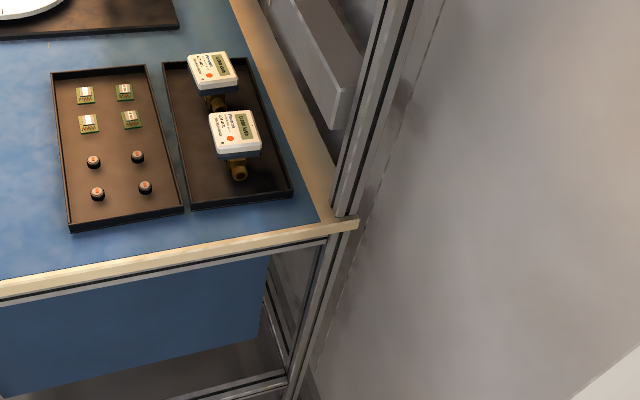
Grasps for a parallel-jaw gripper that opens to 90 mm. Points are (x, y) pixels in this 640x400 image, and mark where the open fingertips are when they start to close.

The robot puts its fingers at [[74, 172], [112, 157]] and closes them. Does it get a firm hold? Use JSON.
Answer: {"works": true}

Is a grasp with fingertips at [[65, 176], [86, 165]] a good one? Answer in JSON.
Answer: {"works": false, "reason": "finger_hits_object"}

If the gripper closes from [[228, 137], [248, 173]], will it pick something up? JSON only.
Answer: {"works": false, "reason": "finger_hits_object"}

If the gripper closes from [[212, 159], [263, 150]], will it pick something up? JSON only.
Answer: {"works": true}

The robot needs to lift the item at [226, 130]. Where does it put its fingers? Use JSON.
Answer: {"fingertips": [[210, 154], [262, 146]]}

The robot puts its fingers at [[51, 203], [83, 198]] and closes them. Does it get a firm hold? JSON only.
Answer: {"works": true}

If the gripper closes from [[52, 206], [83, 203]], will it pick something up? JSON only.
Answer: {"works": true}

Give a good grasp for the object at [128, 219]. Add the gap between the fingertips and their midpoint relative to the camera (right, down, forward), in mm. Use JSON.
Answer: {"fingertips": [[56, 191], [77, 186]], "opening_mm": 32, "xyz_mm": [-400, -17, 910]}

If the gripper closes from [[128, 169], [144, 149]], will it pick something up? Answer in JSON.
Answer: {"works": true}

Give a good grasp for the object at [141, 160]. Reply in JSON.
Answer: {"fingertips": [[123, 160], [150, 158]]}

